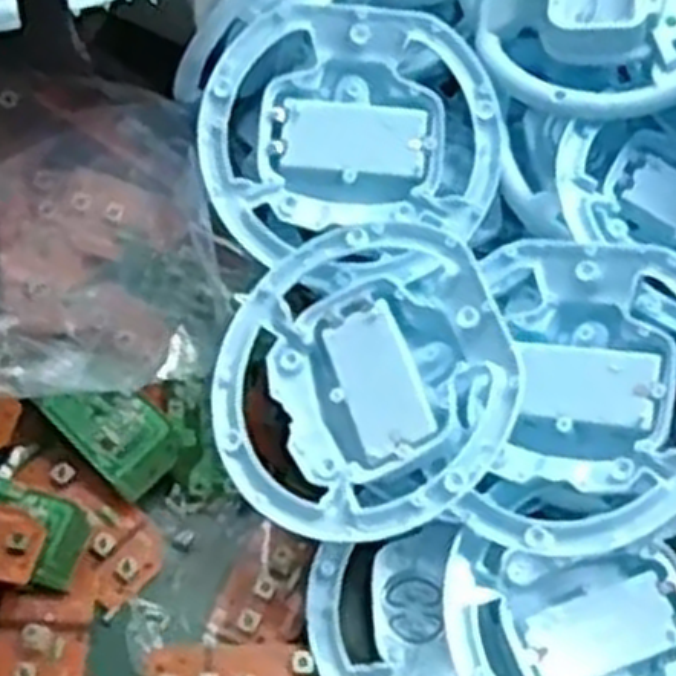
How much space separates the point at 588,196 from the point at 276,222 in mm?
111

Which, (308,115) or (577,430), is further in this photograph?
(308,115)

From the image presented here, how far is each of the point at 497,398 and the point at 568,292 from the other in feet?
0.185

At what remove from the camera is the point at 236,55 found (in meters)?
0.430

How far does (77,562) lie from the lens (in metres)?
0.409

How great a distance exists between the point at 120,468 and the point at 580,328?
163 mm

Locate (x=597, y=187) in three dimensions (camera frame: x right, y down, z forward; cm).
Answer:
(9.1, -5.3, 42.1)

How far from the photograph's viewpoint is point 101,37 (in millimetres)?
449

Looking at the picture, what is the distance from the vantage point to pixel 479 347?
0.386m

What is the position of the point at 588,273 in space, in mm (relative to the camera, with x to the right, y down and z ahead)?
(82, -21, 397)

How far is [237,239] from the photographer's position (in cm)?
42.3

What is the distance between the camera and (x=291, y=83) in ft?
1.429

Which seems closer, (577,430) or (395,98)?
(577,430)

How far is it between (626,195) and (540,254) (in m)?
0.045

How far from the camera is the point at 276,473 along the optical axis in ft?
1.318

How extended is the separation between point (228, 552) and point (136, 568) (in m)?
0.031

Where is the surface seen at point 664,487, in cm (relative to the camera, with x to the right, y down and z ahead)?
(9.7, 4.4, 36.1)

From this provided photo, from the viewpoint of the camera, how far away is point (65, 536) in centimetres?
41.0

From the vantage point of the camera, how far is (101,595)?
1.338 ft

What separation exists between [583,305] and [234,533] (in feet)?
0.465
